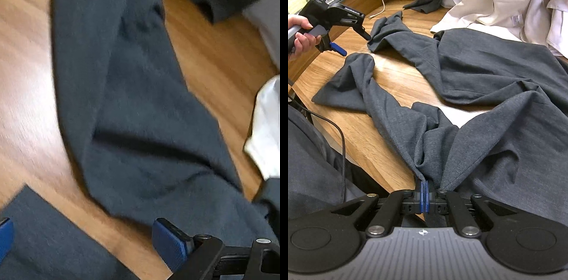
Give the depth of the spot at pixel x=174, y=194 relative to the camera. ~7.7 inches
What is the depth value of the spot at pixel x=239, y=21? ~12.1 inches
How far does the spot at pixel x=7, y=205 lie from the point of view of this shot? ~6.2 inches
